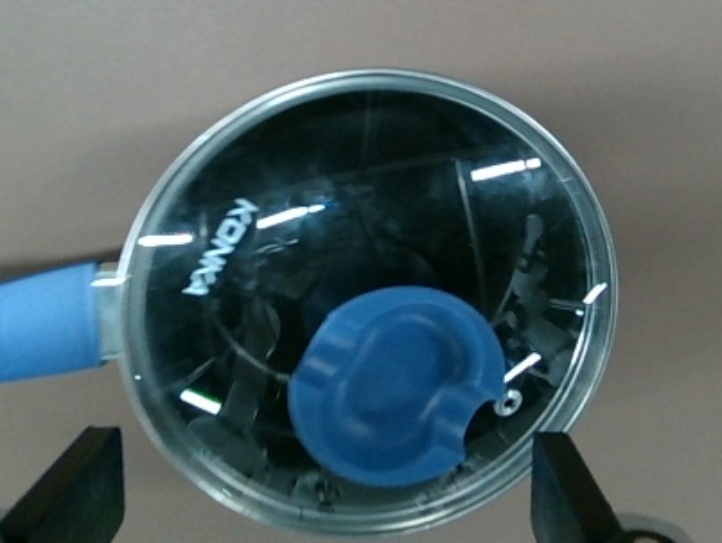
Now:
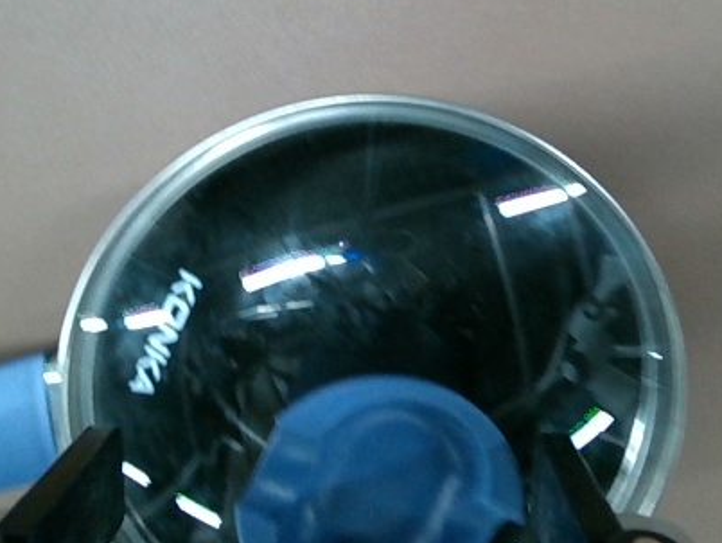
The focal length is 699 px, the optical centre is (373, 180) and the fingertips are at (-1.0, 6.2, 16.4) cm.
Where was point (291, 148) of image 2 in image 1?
[334, 105]
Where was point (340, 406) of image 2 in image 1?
[373, 307]
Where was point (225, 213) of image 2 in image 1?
[280, 153]
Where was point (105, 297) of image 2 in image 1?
[165, 217]
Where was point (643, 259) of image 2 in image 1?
[598, 220]
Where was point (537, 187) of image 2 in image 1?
[515, 156]
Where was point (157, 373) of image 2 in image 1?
[211, 278]
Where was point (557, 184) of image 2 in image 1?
[537, 154]
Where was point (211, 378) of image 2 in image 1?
[252, 286]
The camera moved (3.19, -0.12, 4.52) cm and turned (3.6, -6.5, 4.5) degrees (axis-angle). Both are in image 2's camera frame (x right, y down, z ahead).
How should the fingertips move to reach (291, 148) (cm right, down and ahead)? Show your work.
Same point in image 1: (334, 105)
Lens distortion: small
Corrected for the turn = (334, 105) rotated by (-3.6, 6.5, -4.5) degrees = (409, 149)
Parallax in x = 409 - 291 = 118 px
Pixels from centre = 409 - 373 = 36 px
Depth = (focal length * move right - pixels from centre * move ahead) / parallax = (699 * 3.19 - 36 * 4.52) / 118 = (2229.81 - 162.72) / 118 = 2067.09 / 118 = 17.5 cm
Right of the camera = (x - centre x) * depth / focal length = (291 - 373) * 17.5 / 699 = -2.1 cm
Down from the camera = (y - centre y) * depth / focal length = (148 - 180) * 17.5 / 699 = -0.8 cm
From the fingertips = (right, down, depth) - fingertips = (-2.1, -0.8, 17.5) - (-1.0, 6.2, 16.4) = (-1.1, -7.0, 1.1) cm
Between the fingers? no
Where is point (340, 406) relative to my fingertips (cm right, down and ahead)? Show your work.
Same point in image 1: (373, 307)
Lens distortion: small
Corrected for the turn = (373, 307) rotated by (-3.6, 6.5, -4.5) degrees = (465, 351)
Parallax in x = 465 - 340 = 125 px
Pixels from centre = 465 - 373 = 92 px
Depth = (focal length * move right - pixels from centre * move ahead) / parallax = (699 * 3.19 - 92 * 4.52) / 125 = (2229.81 - 415.84) / 125 = 1813.97 / 125 = 14.5 cm
Right of the camera = (x - centre x) * depth / focal length = (340 - 373) * 14.5 / 699 = -0.7 cm
Down from the camera = (y - centre y) * depth / focal length = (406 - 180) * 14.5 / 699 = 4.7 cm
From the fingertips = (right, down, depth) - fingertips = (-0.7, 4.7, 14.5) - (-1.0, 6.2, 16.4) = (0.3, -1.5, -1.9) cm
Between the fingers? maybe
